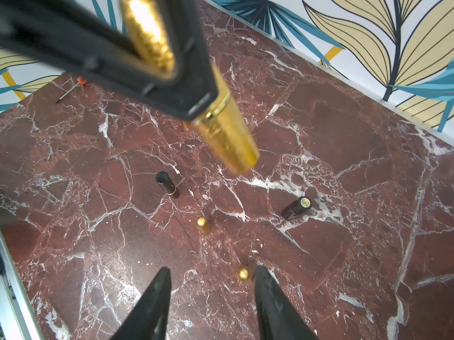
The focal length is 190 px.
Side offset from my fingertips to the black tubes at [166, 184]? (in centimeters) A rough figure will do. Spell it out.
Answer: seven centimetres to the left
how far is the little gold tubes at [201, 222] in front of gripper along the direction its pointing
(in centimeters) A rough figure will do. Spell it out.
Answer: fourteen centimetres
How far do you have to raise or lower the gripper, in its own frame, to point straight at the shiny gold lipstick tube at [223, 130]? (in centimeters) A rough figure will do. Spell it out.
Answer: seven centimetres up
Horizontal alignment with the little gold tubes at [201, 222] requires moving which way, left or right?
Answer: left
